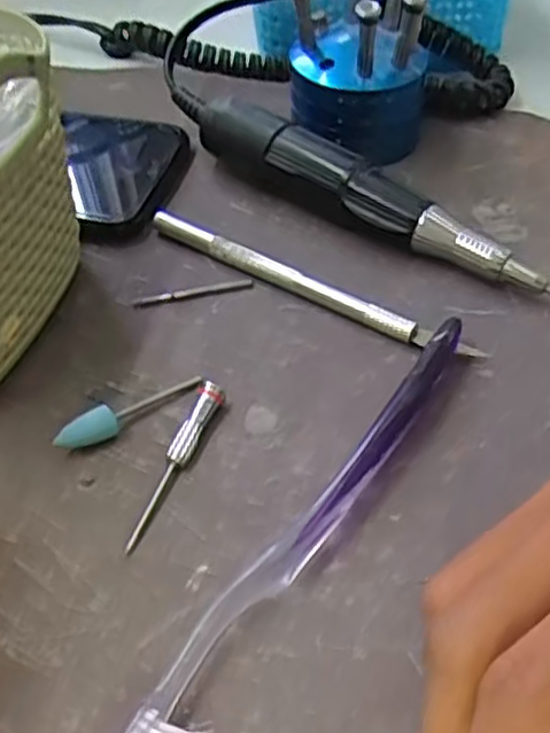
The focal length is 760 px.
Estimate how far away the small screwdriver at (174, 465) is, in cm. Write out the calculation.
Edge pixels: (218, 386), (126, 555)
Real span across the line of sight ≈ 5.8 cm
Span in pixels = √((218 − 126)² + (555 − 386)²) = 192 px
Distance from the camera = focal length × real span / span in pixels = 760 × 5.8 / 192 = 23.0 cm
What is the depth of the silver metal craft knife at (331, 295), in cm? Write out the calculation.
Edge pixels: (152, 220), (467, 358)
Real span across the line of sight ≈ 12.7 cm
Span in pixels = √((467 − 152)² + (358 − 220)²) = 344 px
Distance from the camera = focal length × real span / span in pixels = 760 × 12.7 / 344 = 28.1 cm
